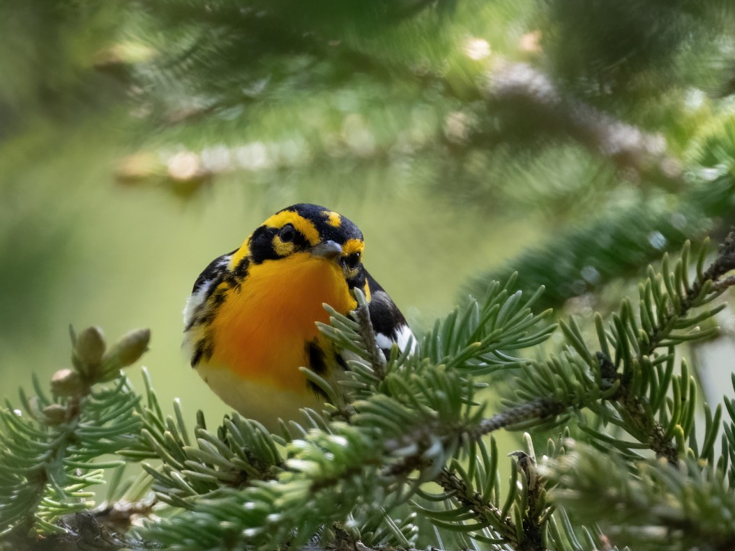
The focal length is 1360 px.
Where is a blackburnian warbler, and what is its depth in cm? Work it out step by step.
Pixel: (283, 313)
Edge pixels: (216, 393), (355, 226)
Size in the image = sqrt((355 - 216)^2 + (393 - 226)^2) = 217 px
Physical size ≈ 4.5 cm
Distance = focal length * physical size / size in the image = 1360 * 4.5 / 217 = 28.2 cm
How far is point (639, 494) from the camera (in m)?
0.162
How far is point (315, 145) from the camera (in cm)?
33.4
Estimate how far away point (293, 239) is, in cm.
29.8
